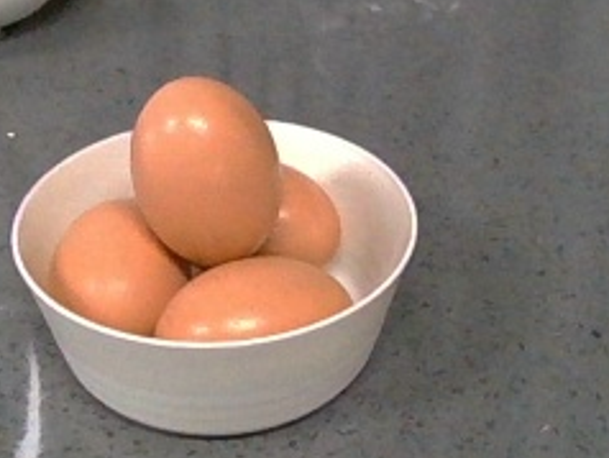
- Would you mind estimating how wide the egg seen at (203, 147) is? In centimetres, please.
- It's about 4.1 cm across.
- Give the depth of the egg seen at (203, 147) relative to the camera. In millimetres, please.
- Somewhere near 280 mm.
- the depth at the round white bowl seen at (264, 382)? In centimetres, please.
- Roughly 27.2 cm.
